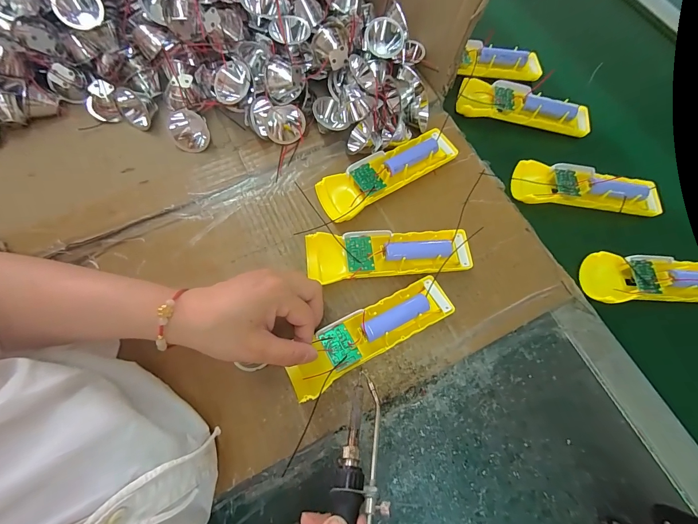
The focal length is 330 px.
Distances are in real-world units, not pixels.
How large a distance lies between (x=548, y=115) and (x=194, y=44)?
394mm

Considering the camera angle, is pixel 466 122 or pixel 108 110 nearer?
pixel 108 110

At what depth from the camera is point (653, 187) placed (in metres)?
0.339

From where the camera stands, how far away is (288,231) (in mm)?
345

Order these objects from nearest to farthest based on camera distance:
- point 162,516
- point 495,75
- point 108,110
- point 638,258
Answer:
point 162,516 < point 638,258 < point 108,110 < point 495,75

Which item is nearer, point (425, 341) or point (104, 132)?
point (425, 341)

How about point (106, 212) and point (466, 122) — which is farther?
point (466, 122)

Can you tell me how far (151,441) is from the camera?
0.733 ft

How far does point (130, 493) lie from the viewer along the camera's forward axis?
19.4 centimetres

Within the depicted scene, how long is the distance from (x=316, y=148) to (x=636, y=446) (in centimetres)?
40.9

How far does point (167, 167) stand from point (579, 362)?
45.1 centimetres

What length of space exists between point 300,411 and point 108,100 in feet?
1.220

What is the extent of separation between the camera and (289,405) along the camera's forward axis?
292 mm

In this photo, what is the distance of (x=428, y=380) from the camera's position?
0.986ft

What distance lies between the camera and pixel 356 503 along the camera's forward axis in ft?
0.666

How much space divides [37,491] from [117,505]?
0.130 feet

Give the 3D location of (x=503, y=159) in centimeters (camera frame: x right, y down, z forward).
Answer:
(20.5, -13.6, 43.8)

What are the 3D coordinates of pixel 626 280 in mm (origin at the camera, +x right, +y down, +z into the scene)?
(275, 18, 326)

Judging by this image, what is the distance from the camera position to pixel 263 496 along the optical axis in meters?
0.275

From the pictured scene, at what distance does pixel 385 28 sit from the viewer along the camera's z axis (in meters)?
0.356

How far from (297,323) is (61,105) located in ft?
1.178

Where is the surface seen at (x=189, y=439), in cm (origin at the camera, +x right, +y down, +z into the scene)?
(-12.1, 13.5, 25.1)

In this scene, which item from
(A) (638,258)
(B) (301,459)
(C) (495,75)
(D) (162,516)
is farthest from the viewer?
(C) (495,75)
